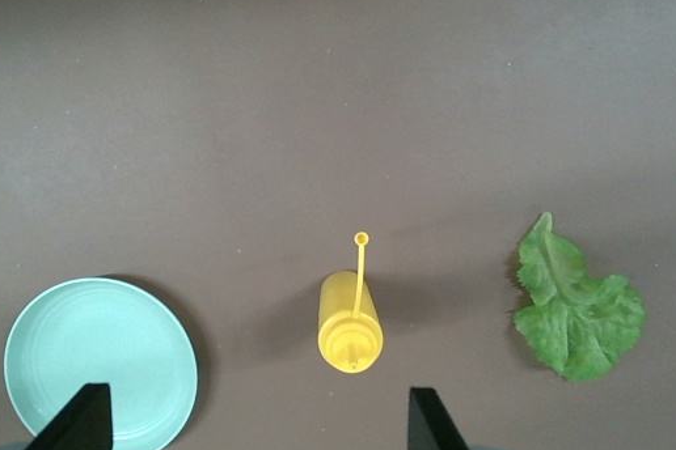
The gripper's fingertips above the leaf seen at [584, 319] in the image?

no

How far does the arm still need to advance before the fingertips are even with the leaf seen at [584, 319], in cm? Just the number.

32.1

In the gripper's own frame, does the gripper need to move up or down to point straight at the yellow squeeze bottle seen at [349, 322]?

down

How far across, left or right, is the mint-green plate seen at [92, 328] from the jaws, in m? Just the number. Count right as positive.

-0.200

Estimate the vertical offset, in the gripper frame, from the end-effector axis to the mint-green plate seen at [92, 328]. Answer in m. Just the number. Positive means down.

0.101

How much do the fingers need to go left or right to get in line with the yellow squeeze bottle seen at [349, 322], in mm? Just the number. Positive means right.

50

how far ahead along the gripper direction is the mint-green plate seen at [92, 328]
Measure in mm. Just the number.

353

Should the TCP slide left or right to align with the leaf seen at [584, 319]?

right

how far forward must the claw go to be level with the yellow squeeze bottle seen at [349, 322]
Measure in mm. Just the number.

200

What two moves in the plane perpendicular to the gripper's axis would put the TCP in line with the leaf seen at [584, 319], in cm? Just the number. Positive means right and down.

(29.6, 8.3)

